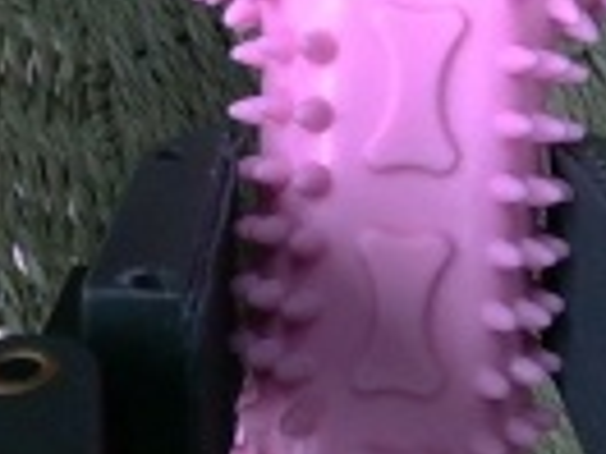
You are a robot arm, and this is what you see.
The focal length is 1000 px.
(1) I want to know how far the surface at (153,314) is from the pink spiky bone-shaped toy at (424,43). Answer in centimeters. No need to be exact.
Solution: 3
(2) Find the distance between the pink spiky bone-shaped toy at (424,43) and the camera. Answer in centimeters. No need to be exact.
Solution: 8
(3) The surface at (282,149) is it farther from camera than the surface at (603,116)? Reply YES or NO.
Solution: NO
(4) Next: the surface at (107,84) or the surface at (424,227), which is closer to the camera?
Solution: surface at (424,227)
